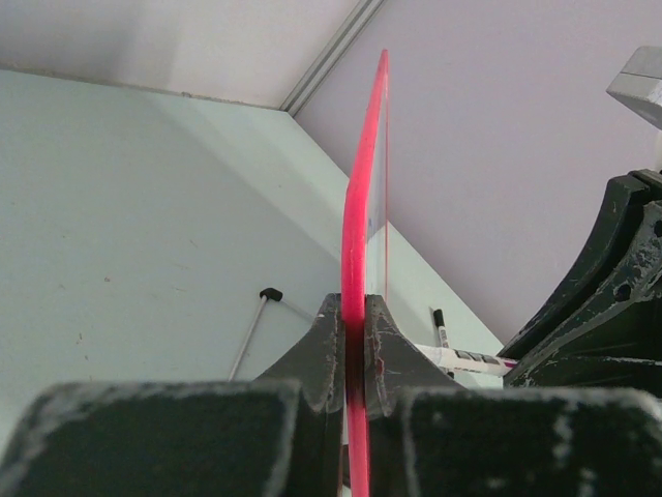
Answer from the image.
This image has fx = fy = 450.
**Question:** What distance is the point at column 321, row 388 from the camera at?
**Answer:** 74 millimetres.

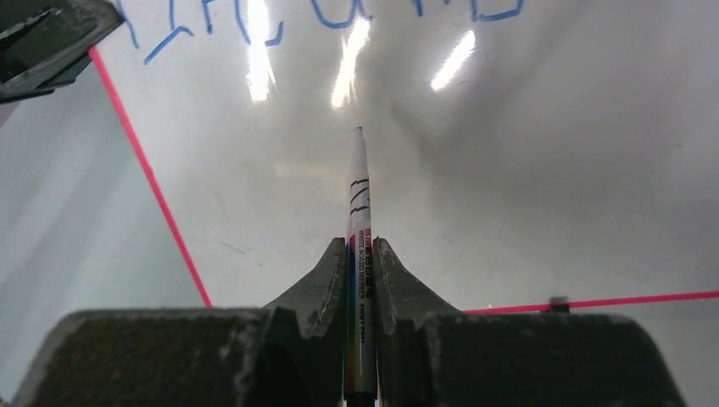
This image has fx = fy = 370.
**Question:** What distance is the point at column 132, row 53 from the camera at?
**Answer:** 223 millimetres.

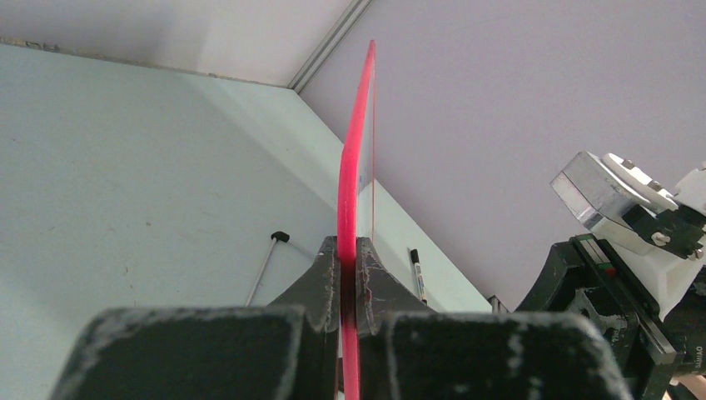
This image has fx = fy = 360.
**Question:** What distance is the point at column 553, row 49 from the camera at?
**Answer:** 718 millimetres.

